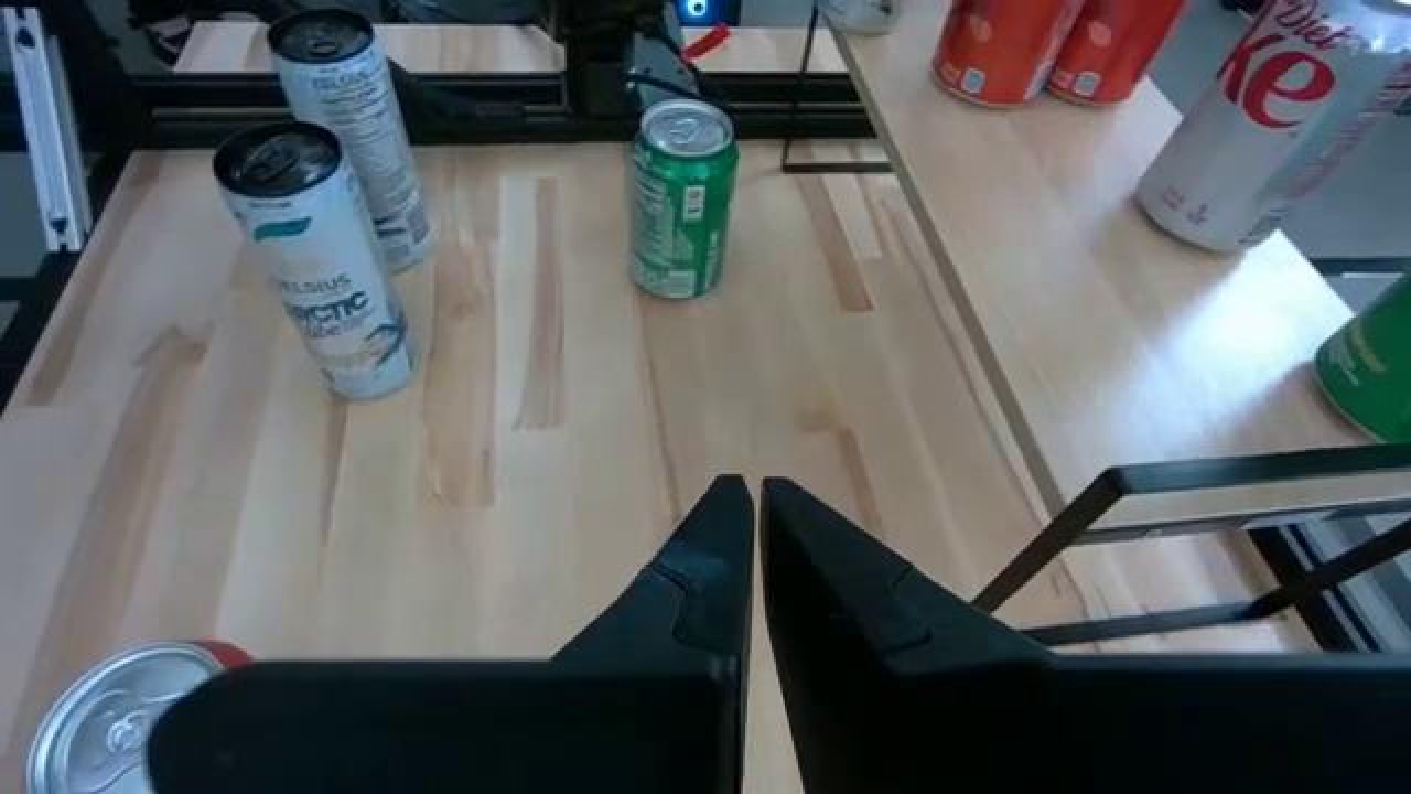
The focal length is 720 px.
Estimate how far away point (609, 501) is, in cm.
40.9
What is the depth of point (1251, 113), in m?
0.305
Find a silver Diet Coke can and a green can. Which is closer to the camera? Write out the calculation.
Silver Diet Coke can: at (1315, 73), depth ≈ 28.2 cm
Green can: at (684, 146), depth ≈ 41.0 cm
Depths: 28.2 < 41.0
Closer: silver Diet Coke can
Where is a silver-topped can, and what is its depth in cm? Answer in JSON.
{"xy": [95, 728], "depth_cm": 22.1}
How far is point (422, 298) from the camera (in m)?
0.484
